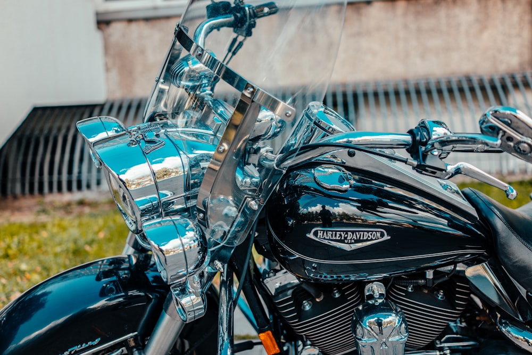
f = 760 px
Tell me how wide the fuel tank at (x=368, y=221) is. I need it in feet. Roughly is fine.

1 ft

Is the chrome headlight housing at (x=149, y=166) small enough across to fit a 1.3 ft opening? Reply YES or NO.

YES

